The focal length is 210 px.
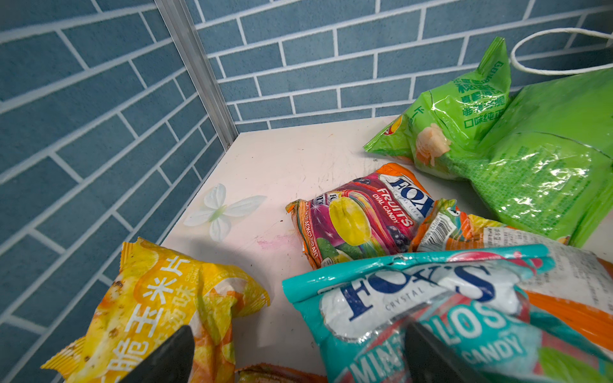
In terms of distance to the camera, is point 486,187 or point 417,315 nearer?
point 417,315

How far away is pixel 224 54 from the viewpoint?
1.283 ft

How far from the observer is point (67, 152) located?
230 millimetres

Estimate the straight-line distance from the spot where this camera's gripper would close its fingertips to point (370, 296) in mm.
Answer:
35

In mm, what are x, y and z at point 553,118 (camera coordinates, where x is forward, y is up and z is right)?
(156, 59, 184)

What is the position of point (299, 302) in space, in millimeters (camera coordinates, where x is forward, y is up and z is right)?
(123, -52, 0)

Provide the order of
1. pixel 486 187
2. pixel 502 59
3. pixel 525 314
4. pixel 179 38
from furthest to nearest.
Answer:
pixel 179 38 → pixel 502 59 → pixel 486 187 → pixel 525 314

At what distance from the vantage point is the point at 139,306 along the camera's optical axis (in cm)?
12.9

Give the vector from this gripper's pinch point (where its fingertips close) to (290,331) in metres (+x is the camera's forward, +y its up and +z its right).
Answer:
(0.075, -0.043, -0.007)

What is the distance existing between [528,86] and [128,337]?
1.189 feet

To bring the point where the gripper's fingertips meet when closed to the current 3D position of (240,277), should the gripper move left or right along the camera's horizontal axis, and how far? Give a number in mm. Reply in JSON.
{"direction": "left", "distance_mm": 44}

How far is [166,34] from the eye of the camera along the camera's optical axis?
34.5cm

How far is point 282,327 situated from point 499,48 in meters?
0.329

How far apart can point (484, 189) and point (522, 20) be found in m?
0.284

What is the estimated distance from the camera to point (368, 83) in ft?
1.215

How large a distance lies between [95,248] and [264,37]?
0.376 metres

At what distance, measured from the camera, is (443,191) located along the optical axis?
0.761 feet

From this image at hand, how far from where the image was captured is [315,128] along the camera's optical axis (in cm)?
40.0

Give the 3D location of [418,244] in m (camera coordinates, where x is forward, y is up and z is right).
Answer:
(0.157, -0.027, 0.087)

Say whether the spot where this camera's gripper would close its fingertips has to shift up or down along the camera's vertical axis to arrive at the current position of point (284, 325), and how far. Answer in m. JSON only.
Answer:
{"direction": "down", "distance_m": 0.041}

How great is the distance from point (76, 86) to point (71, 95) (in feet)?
0.044

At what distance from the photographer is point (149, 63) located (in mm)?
321

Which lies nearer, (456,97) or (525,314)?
(525,314)

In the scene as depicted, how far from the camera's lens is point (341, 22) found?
325mm

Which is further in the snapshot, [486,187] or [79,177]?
[79,177]

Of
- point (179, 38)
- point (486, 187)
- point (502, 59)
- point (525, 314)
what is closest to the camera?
point (525, 314)

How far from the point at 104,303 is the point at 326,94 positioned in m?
0.403
